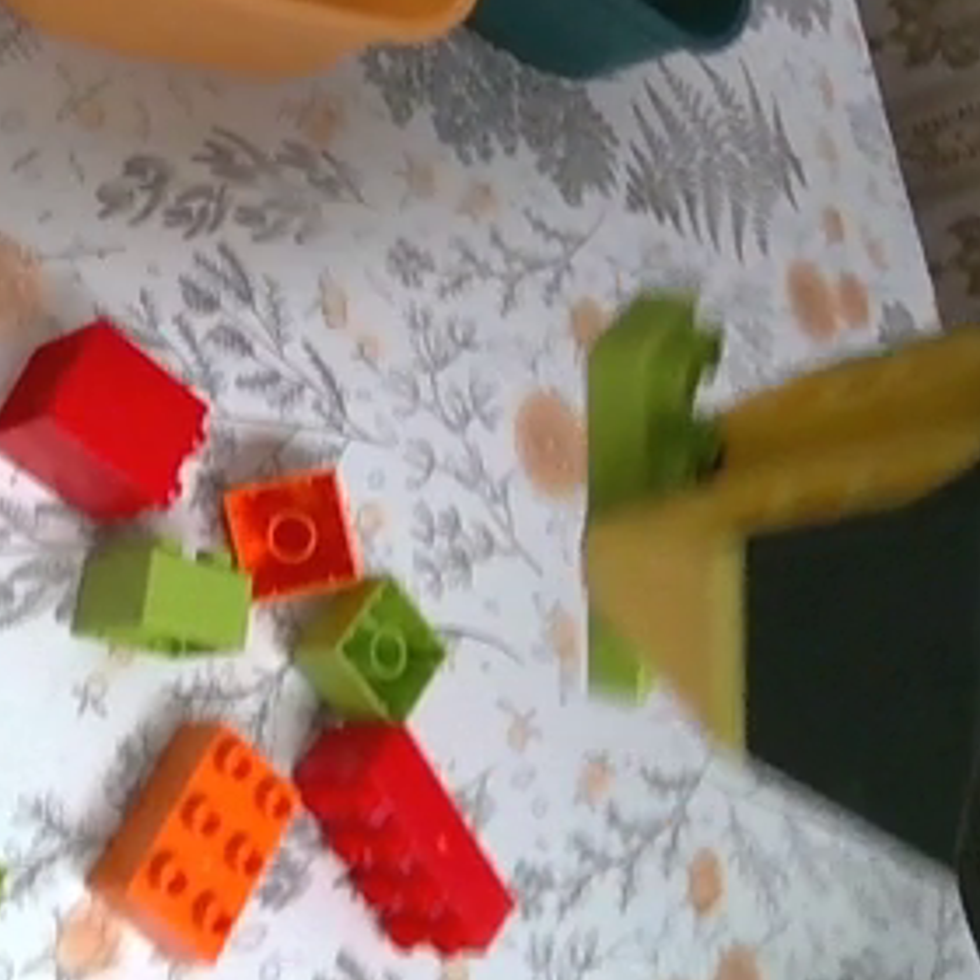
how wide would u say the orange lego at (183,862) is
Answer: 36 mm
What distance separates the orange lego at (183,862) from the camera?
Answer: 321 mm
